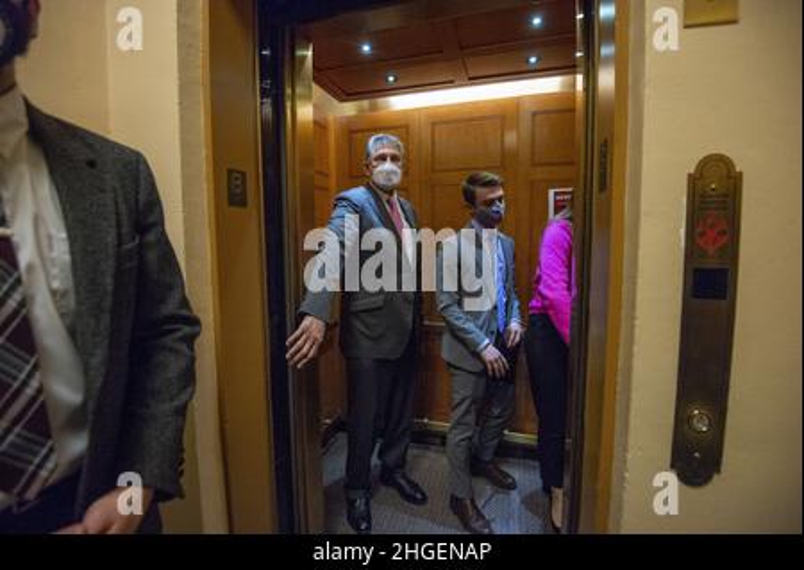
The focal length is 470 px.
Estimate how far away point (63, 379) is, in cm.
91.3
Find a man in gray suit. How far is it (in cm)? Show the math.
Position in the image: (370, 327)
Endpoints: (370, 138), (370, 528)
Apparent size = 528 − 138 = 390 px
Real size ≈ 162.5 cm
Distance from the camera = focal length × real size / apparent size = 470 × 162.5 / 390 = 195.8 cm
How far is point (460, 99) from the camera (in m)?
2.585
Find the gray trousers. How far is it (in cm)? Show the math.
Position in the image: (476, 424)
Endpoints: (458, 497), (485, 372)
Apparent size = √((485 − 458)² + (497 − 372)²) = 128 px
Real size ≈ 54.2 cm
Distance from the camera = focal length × real size / apparent size = 470 × 54.2 / 128 = 199.0 cm
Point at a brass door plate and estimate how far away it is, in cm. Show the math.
Position in the image: (706, 318)
Endpoints: (695, 483), (717, 154)
Apparent size = √((717 − 695)² + (483 − 154)²) = 330 px
Real size ≈ 62.4 cm
Distance from the camera = focal length × real size / apparent size = 470 × 62.4 / 330 = 88.9 cm
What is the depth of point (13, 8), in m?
0.853
